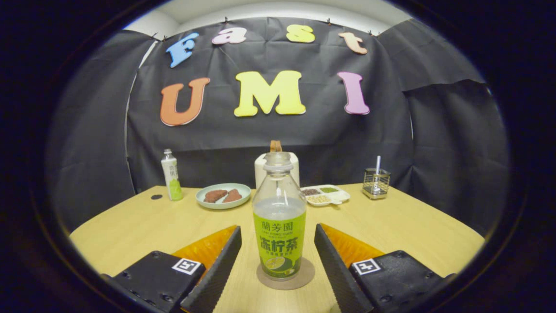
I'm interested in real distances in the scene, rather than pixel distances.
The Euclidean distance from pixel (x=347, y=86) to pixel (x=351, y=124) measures 25.3 centimeters.
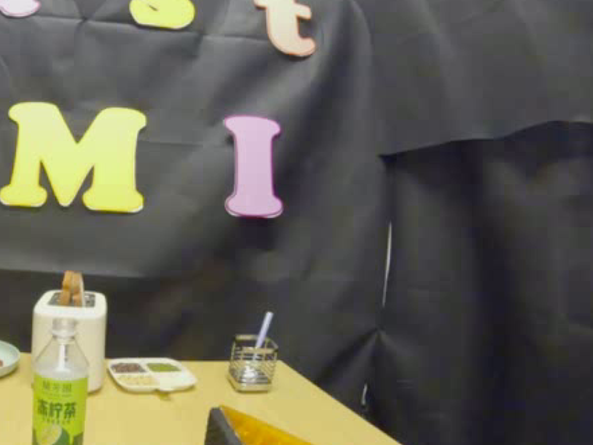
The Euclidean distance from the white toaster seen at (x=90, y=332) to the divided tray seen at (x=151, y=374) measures 18.1 centimeters.
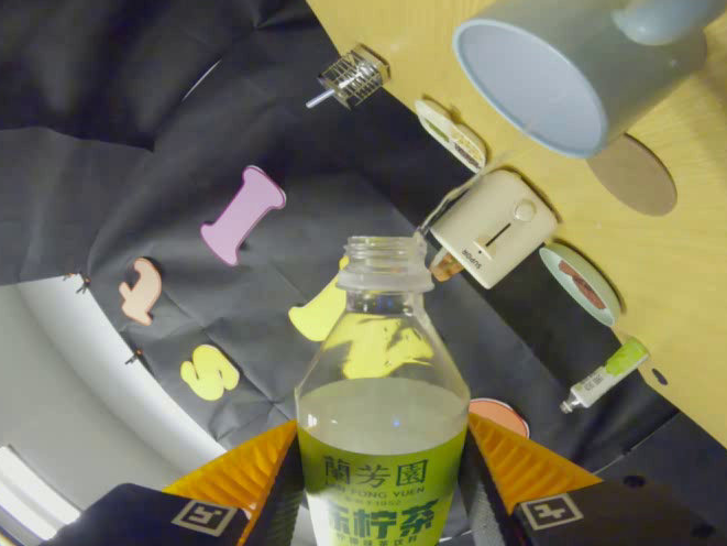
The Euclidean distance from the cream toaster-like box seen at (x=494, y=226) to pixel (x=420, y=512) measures 43.9 centimeters.
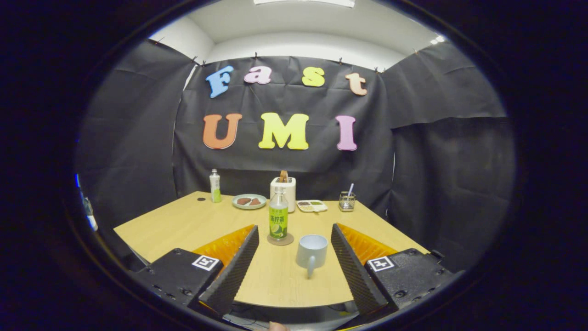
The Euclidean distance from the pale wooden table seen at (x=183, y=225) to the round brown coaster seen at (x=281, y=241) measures 38.4 centimeters.
